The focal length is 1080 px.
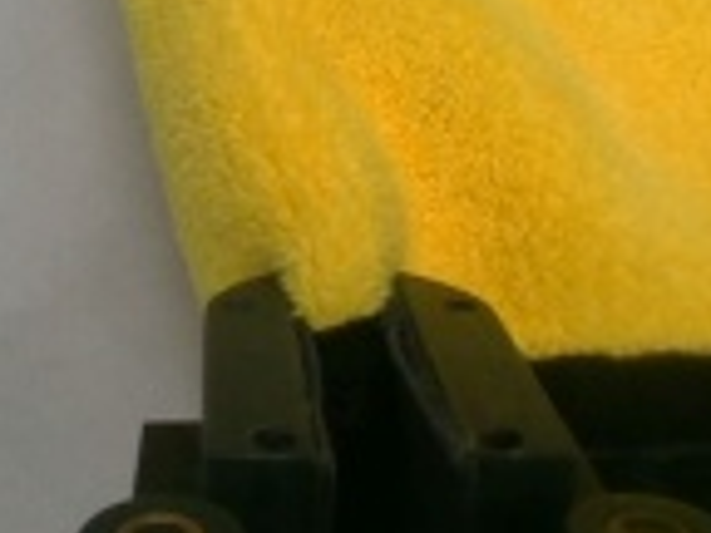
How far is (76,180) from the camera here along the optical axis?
133 millimetres

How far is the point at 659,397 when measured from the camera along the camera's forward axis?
0.329 feet

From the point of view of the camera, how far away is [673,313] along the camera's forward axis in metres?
0.104

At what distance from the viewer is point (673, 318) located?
104 mm

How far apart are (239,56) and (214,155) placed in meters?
0.011

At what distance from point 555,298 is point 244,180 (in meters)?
0.031

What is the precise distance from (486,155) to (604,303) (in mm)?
18

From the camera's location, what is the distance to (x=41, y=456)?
11.8 centimetres

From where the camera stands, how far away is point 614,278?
10.4 cm

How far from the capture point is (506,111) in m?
0.109

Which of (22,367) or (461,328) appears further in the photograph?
(22,367)

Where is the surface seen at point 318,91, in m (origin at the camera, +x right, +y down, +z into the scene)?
(-0.004, -0.017, 0.105)

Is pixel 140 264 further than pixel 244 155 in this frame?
Yes

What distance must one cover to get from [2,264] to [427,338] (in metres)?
0.062

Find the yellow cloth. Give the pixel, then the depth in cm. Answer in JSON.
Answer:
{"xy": [634, 32], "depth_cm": 12.3}

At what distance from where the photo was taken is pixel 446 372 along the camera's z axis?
0.083 meters

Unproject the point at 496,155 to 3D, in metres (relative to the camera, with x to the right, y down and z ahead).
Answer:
(0.013, -0.011, 0.106)
